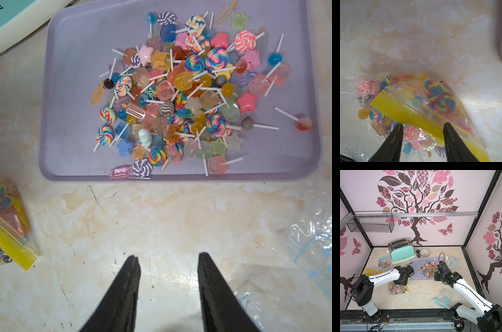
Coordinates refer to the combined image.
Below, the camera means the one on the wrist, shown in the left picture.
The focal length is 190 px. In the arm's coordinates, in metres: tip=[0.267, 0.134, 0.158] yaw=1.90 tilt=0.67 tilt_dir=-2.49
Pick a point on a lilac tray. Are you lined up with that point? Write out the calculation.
Lilac tray: pixel (70, 86)
Going straight down, the gripper lands at: (198, 222)
Error right in the picture ≈ -0.204 m
Error up in the picture ≈ 0.197 m
Picture right, in the arm's axes = (cos(yaw), sin(yaw)) = (cos(1.90), sin(1.90)) = (-0.323, 0.946)
Picture up, in the arm's axes = (-sin(yaw), cos(yaw)) = (-0.946, -0.323)
Move = error right × picture right + error up × picture up = -0.204 × (-0.323, 0.946) + 0.197 × (-0.946, -0.323) = (-0.120, -0.257) m
New position = tip + move = (0.267, 0.134) + (-0.120, -0.257) = (0.147, -0.123) m
Distance to move = √((-0.120)² + (-0.257)²) = 0.284 m
Lined up (within 0.02 m)? 0.284 ≥ 0.02, so no
